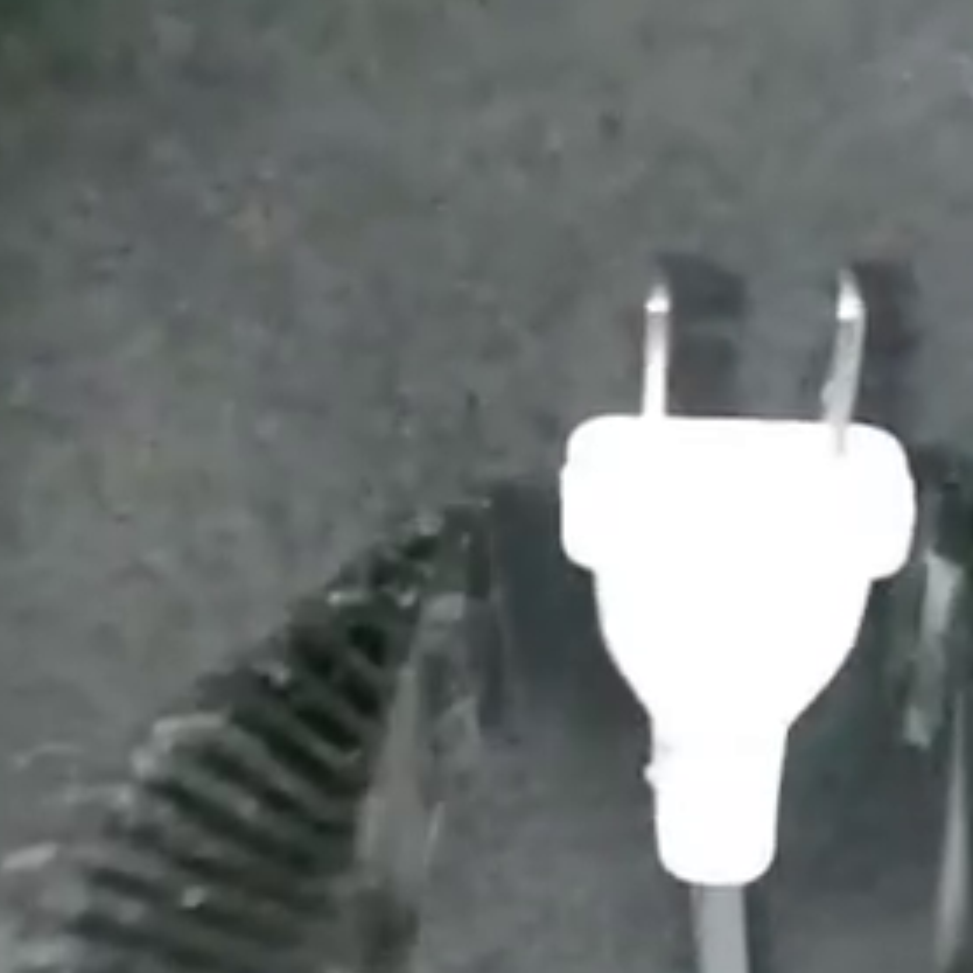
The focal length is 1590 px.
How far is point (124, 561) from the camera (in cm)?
12.3
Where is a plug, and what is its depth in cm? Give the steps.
Pixel: (733, 544)
Edge pixels: (601, 611), (911, 525)
Span in the image = sqrt((911 - 601)**2 + (611 - 525)**2) = 322 px
Physical span ~ 2.3 cm
Distance from the camera = focal length * physical span / span in the image = 1590 * 2.3 / 322 = 11.4 cm
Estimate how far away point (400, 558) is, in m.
0.118
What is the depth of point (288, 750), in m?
0.101
